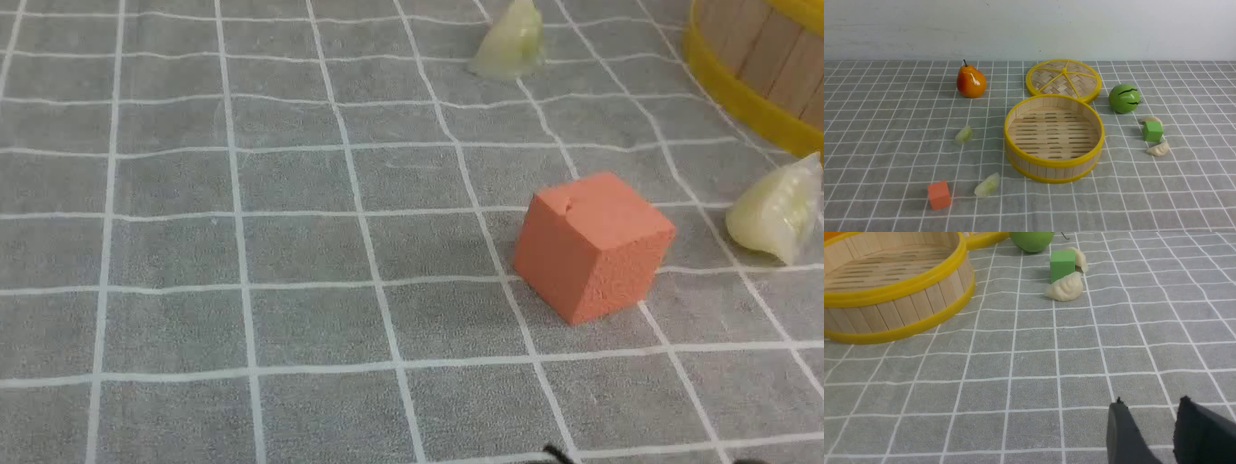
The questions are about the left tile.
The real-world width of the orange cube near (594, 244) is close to 53mm.
